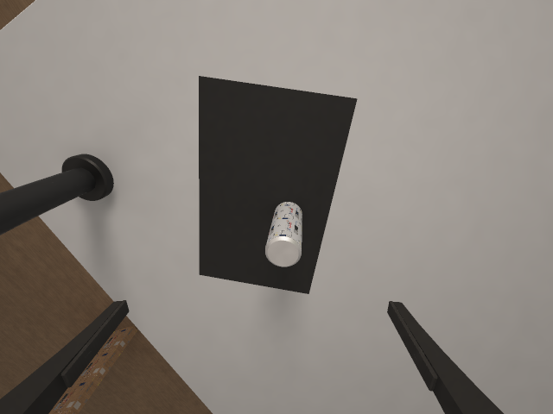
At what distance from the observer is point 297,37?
14.11 inches

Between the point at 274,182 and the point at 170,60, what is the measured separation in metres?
0.255

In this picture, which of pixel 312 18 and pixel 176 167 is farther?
pixel 176 167

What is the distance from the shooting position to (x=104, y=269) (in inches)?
23.03

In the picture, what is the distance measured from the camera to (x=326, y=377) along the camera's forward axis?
2.175ft

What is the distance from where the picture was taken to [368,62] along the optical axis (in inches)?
14.25

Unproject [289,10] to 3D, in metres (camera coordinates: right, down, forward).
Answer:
(0.018, -0.276, 0.347)

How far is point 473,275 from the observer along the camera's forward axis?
1.605ft

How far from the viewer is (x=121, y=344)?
1.822 metres

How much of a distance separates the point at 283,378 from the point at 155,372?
211.6cm

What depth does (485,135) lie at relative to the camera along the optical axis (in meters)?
0.386

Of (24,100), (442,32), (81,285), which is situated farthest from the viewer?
(81,285)

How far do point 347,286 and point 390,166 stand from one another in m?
0.269

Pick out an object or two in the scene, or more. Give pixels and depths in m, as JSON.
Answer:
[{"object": "can", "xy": [285, 235], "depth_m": 0.347}]

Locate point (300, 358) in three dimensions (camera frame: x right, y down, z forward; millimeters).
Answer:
(62, 395, 643)

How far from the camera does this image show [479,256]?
471mm

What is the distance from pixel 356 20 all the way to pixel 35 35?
49.8cm

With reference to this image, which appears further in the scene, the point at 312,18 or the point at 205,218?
the point at 205,218
